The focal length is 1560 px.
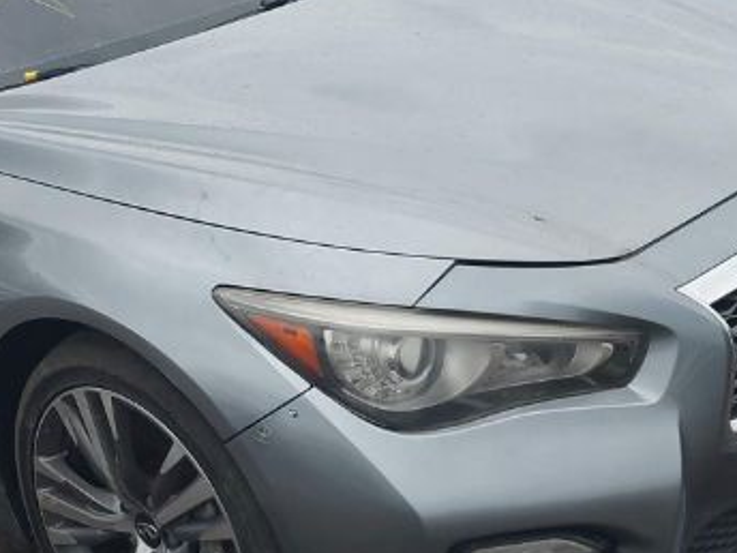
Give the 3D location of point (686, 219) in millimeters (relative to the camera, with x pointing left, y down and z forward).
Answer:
(-546, -99, 2763)

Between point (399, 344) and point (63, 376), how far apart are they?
0.78 meters

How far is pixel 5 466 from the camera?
3.31 m

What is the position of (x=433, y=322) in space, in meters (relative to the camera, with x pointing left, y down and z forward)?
(-0.11, 0.08, 2.58)

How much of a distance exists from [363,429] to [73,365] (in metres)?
0.69

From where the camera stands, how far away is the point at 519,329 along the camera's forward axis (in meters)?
2.59

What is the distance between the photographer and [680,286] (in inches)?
104

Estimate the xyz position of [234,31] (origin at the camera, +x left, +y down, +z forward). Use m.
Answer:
(0.32, -0.58, 3.64)

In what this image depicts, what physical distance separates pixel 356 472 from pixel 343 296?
0.29 m

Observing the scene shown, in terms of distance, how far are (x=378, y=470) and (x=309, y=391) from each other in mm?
177

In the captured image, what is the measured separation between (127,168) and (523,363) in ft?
2.92

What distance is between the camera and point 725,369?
8.71 feet

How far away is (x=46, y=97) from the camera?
3.32 meters

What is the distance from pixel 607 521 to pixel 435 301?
446mm

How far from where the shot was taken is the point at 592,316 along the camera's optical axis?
2.60 metres

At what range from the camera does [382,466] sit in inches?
99.8

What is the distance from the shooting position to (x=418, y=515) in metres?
2.52

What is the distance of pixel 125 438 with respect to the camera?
296cm
